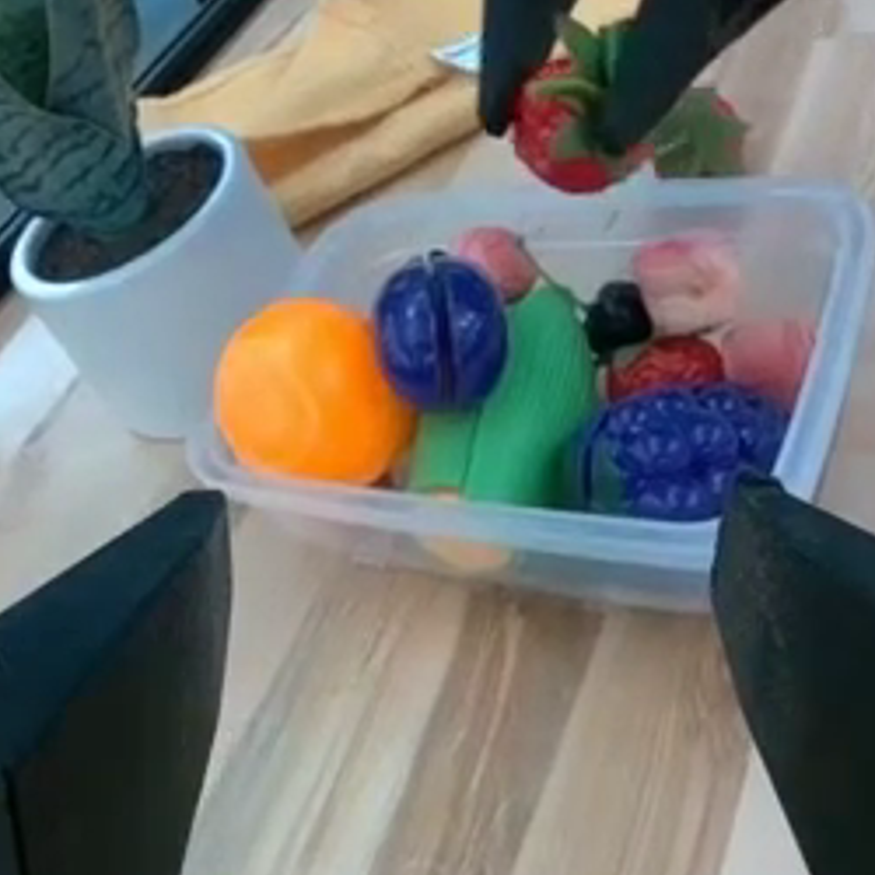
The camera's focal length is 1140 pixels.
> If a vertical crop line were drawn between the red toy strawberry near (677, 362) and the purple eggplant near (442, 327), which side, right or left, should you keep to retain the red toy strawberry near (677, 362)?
right
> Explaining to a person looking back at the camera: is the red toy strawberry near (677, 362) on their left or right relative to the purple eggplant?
left
